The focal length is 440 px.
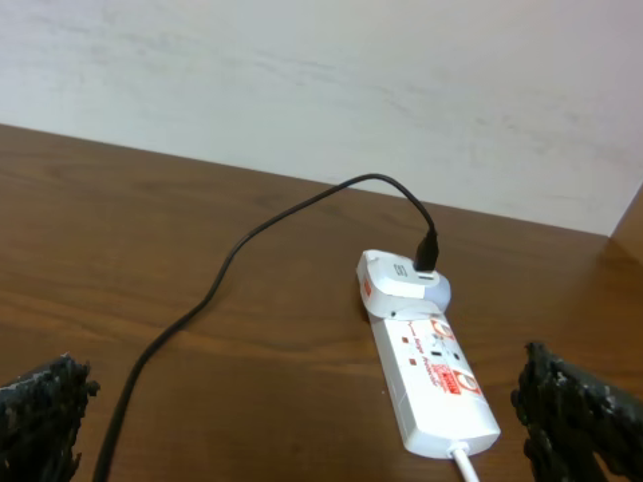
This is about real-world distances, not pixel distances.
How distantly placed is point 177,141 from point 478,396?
18.55 inches

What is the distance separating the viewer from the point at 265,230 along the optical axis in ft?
1.56

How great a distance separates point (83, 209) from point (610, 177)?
27.96 inches

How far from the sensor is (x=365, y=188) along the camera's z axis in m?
0.63

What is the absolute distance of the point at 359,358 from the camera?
1.113 feet

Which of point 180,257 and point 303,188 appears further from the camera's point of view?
point 303,188

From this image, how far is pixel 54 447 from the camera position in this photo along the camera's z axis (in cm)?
8.3

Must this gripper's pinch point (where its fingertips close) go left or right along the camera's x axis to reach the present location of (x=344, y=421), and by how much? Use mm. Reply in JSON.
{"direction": "right", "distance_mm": 22}

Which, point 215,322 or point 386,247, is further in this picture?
point 386,247

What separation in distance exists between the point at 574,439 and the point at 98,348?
0.960ft

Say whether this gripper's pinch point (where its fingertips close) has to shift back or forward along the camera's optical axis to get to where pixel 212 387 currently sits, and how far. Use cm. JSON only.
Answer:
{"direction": "forward", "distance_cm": 19.0}

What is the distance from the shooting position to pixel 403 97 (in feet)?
1.89

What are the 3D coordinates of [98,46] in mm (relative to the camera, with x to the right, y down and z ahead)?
(-268, -234, 500)

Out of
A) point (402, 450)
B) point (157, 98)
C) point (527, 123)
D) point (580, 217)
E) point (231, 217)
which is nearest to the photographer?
point (402, 450)

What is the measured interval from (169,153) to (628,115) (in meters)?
0.63

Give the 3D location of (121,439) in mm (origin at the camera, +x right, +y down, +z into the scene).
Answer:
(-114, 113, 239)

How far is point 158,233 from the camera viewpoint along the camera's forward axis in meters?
0.42

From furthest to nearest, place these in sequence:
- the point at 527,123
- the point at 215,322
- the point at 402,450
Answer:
the point at 527,123 → the point at 215,322 → the point at 402,450

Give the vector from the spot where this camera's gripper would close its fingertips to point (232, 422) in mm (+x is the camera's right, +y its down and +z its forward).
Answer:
(-49, 78, 171)

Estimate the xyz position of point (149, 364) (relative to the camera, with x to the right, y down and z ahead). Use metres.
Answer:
(-0.117, 0.084, 0.287)

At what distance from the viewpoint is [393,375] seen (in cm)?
31.4

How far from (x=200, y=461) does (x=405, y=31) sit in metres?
0.51

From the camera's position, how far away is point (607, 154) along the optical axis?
2.113ft

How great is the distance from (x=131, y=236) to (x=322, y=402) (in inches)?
9.60

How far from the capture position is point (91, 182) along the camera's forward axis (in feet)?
1.57

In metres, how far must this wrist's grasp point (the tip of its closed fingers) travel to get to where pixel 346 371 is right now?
0.24

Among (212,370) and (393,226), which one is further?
(393,226)
